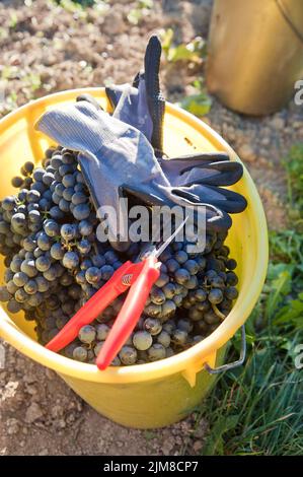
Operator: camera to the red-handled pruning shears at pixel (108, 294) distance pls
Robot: I'd say 81.3 centimeters.
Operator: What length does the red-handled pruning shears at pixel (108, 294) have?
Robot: Probably 17.5 centimeters.
